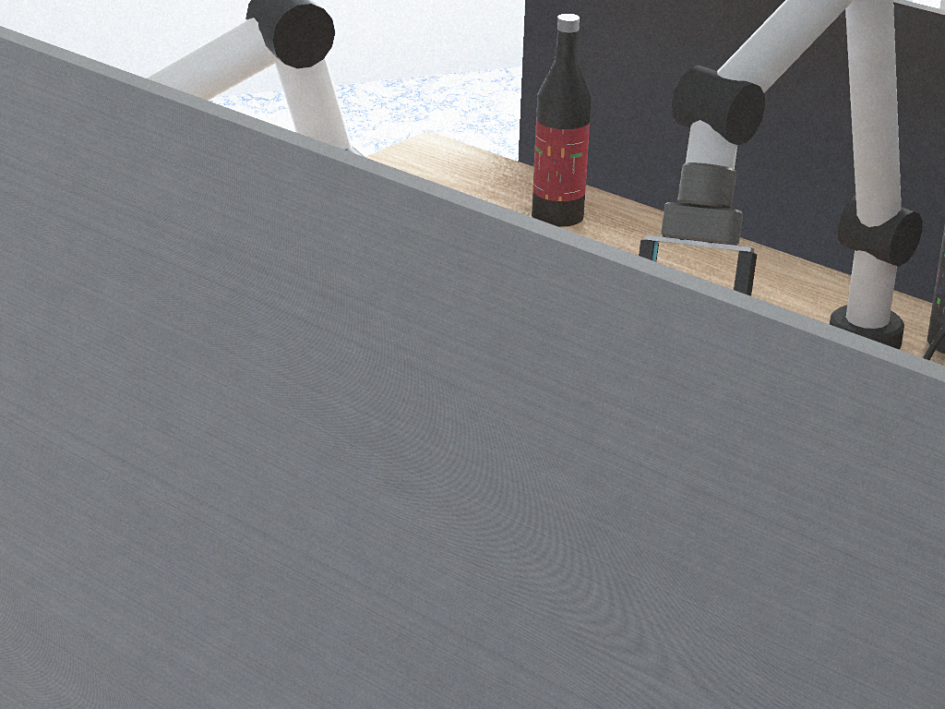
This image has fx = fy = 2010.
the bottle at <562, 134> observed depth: 2.82 metres.
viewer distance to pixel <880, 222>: 2.49 metres.
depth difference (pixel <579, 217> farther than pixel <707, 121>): 0.64 metres.
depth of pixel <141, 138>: 1.76 metres.
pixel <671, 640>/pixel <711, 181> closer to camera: Pixel <671, 640>.
